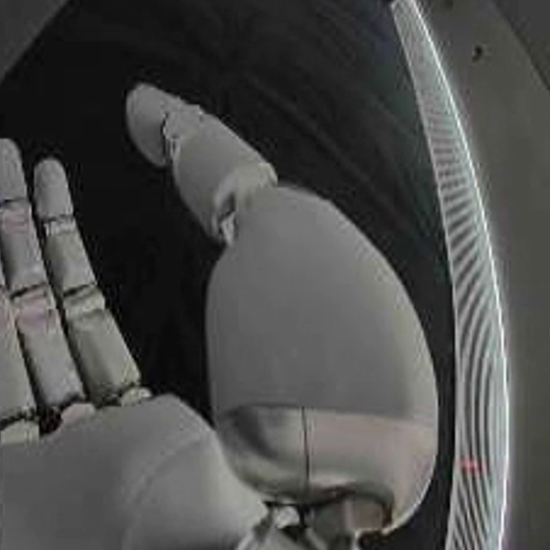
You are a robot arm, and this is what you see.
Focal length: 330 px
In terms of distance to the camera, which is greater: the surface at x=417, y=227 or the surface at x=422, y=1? The surface at x=422, y=1
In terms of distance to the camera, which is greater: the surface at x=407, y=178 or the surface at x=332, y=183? The surface at x=407, y=178
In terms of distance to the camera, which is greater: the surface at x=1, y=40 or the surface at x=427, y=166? The surface at x=427, y=166
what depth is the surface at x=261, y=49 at 3.5 feet
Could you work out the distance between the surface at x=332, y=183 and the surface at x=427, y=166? 3.2 feet
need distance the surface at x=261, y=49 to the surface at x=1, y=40 3.3 feet
